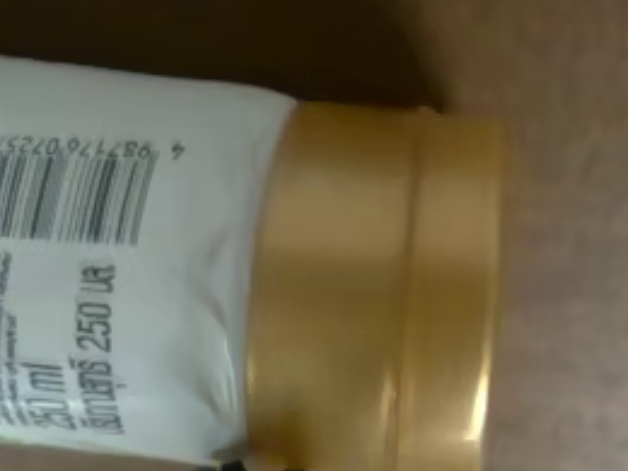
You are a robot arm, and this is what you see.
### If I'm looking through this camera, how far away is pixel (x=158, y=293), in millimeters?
100

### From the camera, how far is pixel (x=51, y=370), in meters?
0.101

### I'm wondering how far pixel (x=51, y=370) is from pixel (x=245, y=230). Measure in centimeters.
3.2

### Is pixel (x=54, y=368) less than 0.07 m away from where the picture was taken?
no

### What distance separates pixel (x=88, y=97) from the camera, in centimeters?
10.8

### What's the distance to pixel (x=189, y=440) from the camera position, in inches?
4.0

